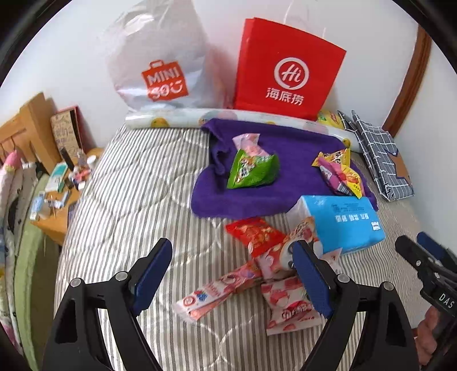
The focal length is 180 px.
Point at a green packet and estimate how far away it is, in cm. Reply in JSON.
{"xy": [256, 170], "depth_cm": 26.0}
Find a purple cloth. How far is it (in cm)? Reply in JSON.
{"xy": [297, 147], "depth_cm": 38.1}
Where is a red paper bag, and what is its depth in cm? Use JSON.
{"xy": [288, 67], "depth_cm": 30.8}
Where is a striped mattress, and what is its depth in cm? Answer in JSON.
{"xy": [135, 200], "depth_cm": 24.5}
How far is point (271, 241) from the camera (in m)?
0.202
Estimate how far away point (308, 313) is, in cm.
15.6
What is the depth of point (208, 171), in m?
0.243
